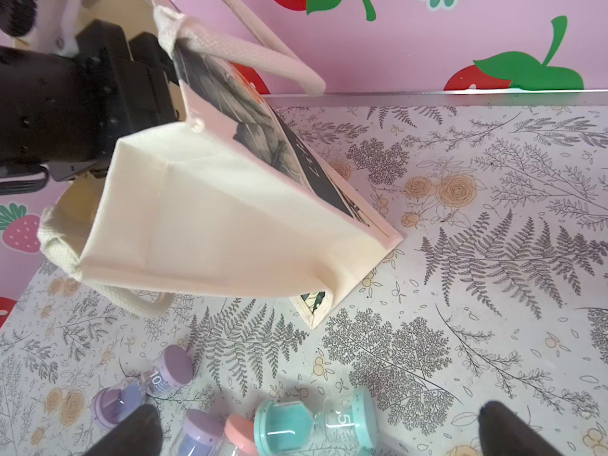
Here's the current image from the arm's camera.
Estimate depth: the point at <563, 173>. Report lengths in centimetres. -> 31.3
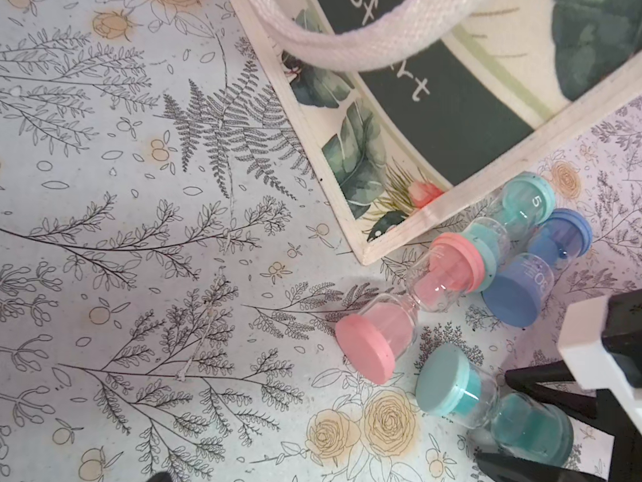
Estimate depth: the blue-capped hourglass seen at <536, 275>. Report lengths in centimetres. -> 25.8
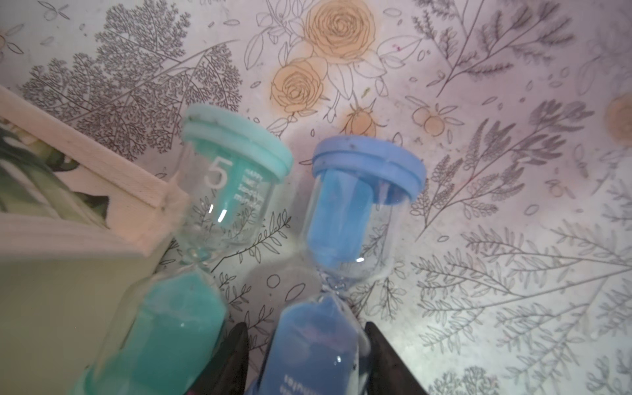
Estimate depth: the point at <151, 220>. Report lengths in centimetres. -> 10.4
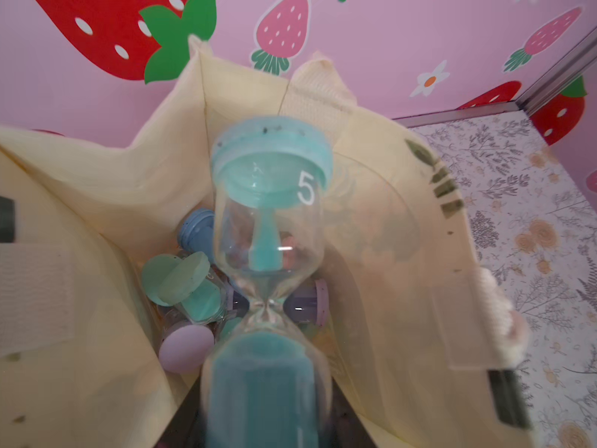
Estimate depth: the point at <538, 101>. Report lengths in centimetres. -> 56.7
